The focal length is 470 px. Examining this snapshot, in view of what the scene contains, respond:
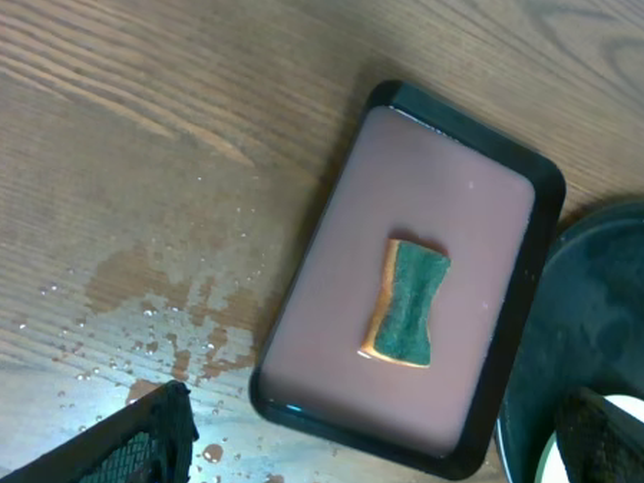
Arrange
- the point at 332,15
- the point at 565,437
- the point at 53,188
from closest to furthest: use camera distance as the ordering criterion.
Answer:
the point at 565,437, the point at 53,188, the point at 332,15

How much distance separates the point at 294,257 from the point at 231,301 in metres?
0.058

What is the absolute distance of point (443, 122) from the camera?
1.272 ft

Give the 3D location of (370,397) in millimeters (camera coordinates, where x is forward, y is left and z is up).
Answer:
(363, -39, -123)

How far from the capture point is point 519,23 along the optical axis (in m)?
0.434

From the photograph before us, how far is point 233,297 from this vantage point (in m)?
0.359

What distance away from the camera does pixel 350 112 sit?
393 mm

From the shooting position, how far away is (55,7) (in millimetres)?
363

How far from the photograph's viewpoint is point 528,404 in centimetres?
38.4

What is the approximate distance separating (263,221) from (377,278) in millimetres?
101

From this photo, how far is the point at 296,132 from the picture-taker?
15.06 inches

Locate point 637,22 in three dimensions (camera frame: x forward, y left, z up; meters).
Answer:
(0.461, -0.338, 0.236)

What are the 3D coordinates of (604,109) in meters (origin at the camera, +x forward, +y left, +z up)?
(0.440, -0.286, 0.134)

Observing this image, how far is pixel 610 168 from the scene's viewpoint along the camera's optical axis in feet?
1.423

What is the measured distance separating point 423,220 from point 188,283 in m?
0.192

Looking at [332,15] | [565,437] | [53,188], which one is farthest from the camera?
[332,15]

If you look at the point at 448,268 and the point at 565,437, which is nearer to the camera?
the point at 565,437

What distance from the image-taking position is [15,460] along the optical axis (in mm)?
324

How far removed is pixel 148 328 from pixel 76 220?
0.091 metres

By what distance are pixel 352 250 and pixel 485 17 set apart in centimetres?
26.2

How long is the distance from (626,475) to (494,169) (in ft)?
1.207

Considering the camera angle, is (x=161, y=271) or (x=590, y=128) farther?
(x=590, y=128)

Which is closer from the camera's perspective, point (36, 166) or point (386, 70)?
point (36, 166)
